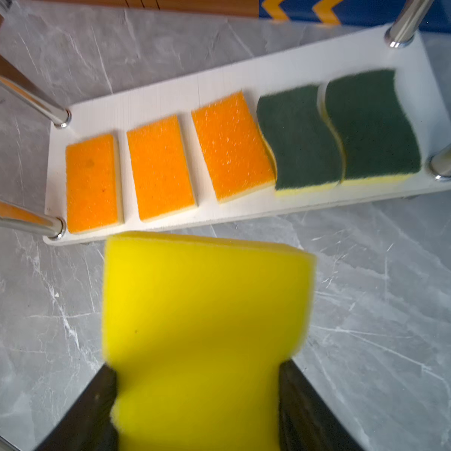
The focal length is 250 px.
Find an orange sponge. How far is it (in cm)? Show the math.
Location: (238, 162)
Endpoints: (216, 102), (248, 192)
Apparent size = √((248 − 216)² + (192 − 102)²) = 96 px
Actual size ≈ 11.4 cm
Depth = focal length × actual size ÷ apparent size = 250 × 11.4 ÷ 96 = 29.7 cm
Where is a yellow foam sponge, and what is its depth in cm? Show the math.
Location: (208, 303)
Endpoints: (102, 340), (296, 349)
Apparent size = √((296 − 102)² + (349 − 340)²) = 194 px
Actual size ≈ 6.6 cm
Depth = focal length × actual size ÷ apparent size = 250 × 6.6 ÷ 194 = 8.5 cm
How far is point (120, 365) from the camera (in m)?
0.085
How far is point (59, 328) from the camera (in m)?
0.388
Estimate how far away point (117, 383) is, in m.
0.082
